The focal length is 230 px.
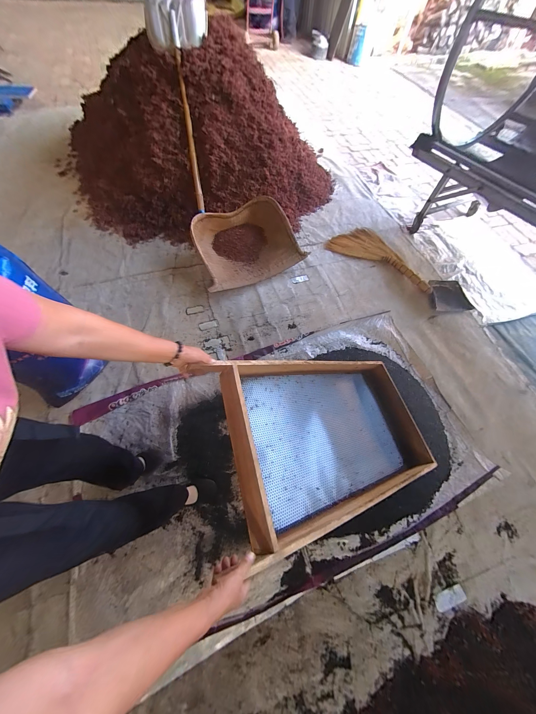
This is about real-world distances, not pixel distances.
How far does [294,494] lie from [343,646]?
61.6cm

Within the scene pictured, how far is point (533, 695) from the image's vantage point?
2.348 ft

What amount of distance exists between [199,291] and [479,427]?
1.69 meters

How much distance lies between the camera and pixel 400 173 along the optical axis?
2.00 m

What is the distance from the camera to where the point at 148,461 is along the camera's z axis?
1.02 m

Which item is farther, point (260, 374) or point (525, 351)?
point (525, 351)

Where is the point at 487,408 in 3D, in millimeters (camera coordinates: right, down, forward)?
(1122, 263, 1167)

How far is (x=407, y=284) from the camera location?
1.50 metres

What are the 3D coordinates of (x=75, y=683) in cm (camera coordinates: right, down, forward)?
(-18.9, 32.0, 22.4)

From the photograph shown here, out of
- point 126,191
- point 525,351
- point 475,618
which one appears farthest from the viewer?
point 126,191

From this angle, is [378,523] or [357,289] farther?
[357,289]

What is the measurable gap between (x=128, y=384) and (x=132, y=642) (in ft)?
3.50

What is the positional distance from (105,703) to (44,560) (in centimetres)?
38.5

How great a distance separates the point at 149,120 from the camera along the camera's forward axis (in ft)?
4.48

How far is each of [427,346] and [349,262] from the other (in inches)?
29.08

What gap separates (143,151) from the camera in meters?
1.43

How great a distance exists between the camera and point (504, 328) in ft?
4.50

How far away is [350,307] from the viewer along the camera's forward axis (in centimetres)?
145.2

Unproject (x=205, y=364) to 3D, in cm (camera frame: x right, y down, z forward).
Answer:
(-17.4, 2.2, 63.6)

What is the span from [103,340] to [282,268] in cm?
131.8

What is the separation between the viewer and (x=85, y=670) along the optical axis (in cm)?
23.6

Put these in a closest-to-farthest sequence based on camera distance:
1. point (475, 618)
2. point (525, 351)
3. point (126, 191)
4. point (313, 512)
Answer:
point (313, 512) < point (475, 618) < point (525, 351) < point (126, 191)
